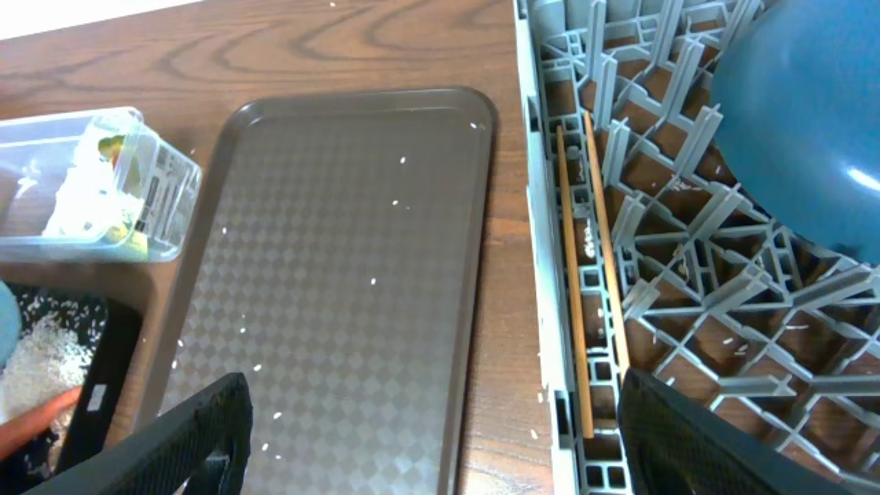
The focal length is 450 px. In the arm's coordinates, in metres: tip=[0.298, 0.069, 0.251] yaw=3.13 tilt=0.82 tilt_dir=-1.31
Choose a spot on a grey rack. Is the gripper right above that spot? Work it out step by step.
Grey rack: at (737, 290)
Going straight down, the gripper lands at: (533, 410)
Offset right in the image ≈ 0.138 m
Offset up in the image ≈ 0.075 m
Image right, in the arm's axes = (cos(yaw), sin(yaw)) = (cos(3.13), sin(3.13)) = (-1.000, 0.012)
Image up, in the arm's axes = (-sin(yaw), cos(yaw)) = (-0.012, -1.000)
Move = offset right × image right + offset up × image up = 0.138 × (-1.000, 0.012) + 0.075 × (-0.012, -1.000) = (-0.139, -0.073) m
Goal = tip + move = (0.298, 0.069) + (-0.139, -0.073) = (0.159, -0.004) m
Distance to move = √((-0.139)² + (-0.073)²) = 0.157 m
Lined up (within 0.02 m)? 0.157 ≥ 0.02, so no
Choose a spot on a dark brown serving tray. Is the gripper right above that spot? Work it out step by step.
Dark brown serving tray: at (322, 297)
Going straight down, the gripper lands at: (533, 410)
Offset right in the image ≈ -0.180 m
Offset up in the image ≈ 0.094 m
Image right, in the arm's axes = (cos(yaw), sin(yaw)) = (cos(3.13), sin(3.13)) = (-1.000, 0.012)
Image up, in the arm's axes = (-sin(yaw), cos(yaw)) = (-0.012, -1.000)
Move = offset right × image right + offset up × image up = -0.180 × (-1.000, 0.012) + 0.094 × (-0.012, -1.000) = (0.179, -0.096) m
Goal = tip + move = (0.298, 0.069) + (0.179, -0.096) = (0.477, -0.027) m
Distance to move = √(0.179² + (-0.096)²) = 0.203 m
Lined up (within 0.02 m)? 0.203 ≥ 0.02, so no
